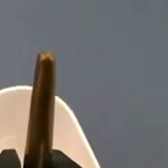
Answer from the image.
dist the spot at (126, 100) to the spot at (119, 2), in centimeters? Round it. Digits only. 7
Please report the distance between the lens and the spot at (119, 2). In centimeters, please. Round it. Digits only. 26
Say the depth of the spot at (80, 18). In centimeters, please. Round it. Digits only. 25
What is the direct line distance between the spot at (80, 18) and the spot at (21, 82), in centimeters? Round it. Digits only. 6
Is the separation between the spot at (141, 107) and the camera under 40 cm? yes
